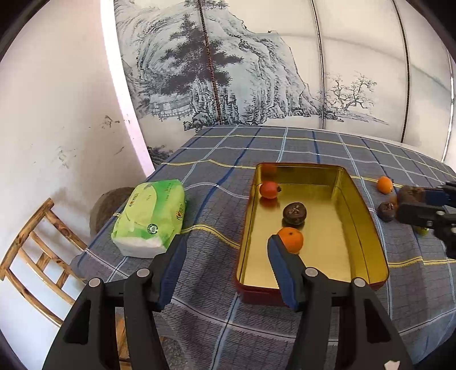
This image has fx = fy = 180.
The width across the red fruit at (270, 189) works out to 3.3 centimeters.
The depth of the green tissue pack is 23.2 centimeters.
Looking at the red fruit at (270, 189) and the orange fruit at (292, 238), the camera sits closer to the orange fruit.
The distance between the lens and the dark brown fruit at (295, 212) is 24.9 centimeters.
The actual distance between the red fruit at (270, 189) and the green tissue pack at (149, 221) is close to 20.1 centimeters.
